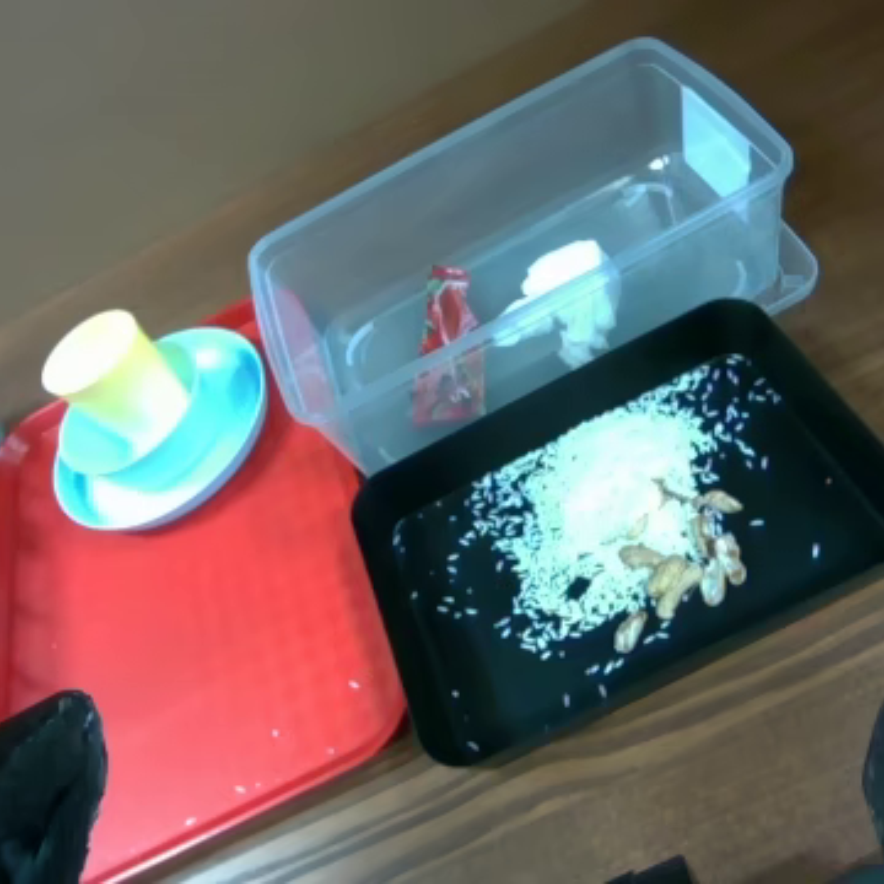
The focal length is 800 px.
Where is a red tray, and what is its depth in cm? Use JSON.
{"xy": [205, 622], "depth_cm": 50.7}
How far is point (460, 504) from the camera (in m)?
0.49
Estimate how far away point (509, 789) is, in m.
0.39
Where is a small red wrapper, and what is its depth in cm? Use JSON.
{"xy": [450, 389], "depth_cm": 46.0}
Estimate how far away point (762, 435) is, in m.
0.45
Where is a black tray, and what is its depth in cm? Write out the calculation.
Location: (838, 499)
Edges: (392, 640), (851, 411)
Size in pixels = sqrt((851 - 392)^2 + (640 - 411)^2) = 513 px
True size ≈ 26.9 cm
Distance = focal length * true size / size in pixels = 800 * 26.9 / 513 = 41.9 cm
